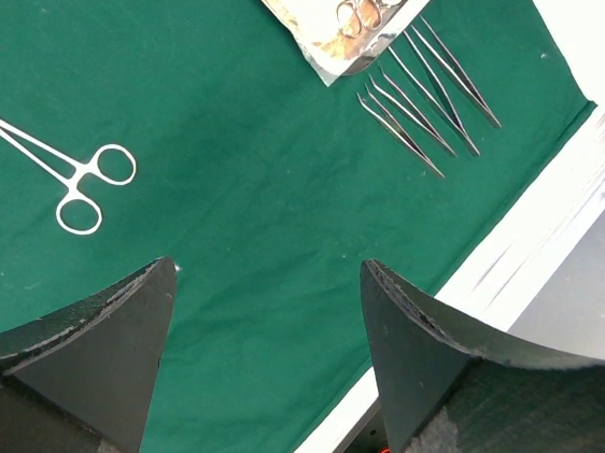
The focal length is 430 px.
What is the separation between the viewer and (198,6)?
0.305 metres

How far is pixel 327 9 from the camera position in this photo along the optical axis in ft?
1.078

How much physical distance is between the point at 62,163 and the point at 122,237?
0.067 meters

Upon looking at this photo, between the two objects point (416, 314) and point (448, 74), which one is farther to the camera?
point (448, 74)

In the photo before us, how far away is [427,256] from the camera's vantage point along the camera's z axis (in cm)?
41.5

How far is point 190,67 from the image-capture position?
0.311 m

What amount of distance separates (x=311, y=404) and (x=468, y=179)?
0.858 ft

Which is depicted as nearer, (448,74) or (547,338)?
(448,74)

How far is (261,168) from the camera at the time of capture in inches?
13.46

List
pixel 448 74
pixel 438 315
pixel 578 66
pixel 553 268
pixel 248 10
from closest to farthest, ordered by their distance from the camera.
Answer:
pixel 438 315
pixel 248 10
pixel 448 74
pixel 578 66
pixel 553 268

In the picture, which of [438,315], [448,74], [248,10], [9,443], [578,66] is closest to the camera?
[9,443]

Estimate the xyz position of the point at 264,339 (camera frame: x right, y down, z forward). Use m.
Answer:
(-0.034, 0.099, 0.370)

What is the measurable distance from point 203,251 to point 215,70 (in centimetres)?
14.1

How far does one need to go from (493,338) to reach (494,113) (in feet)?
1.273

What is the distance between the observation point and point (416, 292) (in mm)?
110

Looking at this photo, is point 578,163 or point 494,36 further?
point 578,163

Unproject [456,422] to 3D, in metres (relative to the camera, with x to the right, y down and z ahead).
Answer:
(0.025, 0.031, 0.069)

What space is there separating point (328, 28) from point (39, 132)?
22.9cm

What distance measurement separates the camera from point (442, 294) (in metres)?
0.431

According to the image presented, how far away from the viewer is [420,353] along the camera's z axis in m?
0.086

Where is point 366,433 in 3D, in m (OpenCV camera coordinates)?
(0.064, 0.207, 0.428)

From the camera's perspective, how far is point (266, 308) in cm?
36.6

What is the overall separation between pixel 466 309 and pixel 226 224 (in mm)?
270
